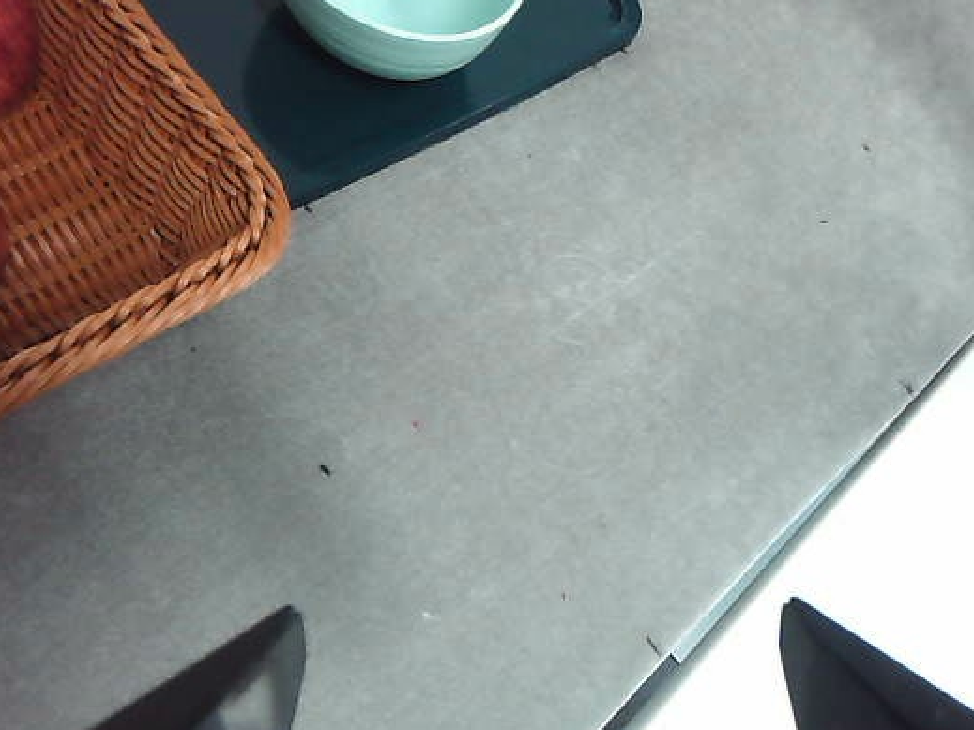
Determine the vertical component, in the gripper camera image, of the brown basket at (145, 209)'s offset from the gripper's pointing line. Report lengths in centimeters. Count down as positive.
-3.0
Determine whether the pale green bowl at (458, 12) is within 20 cm of the end-effector fingertips.
no
Would lining up on the brown basket mean heading right?
no
How far does the brown basket lie from the point of view of this shot (centimeters)?
34.5
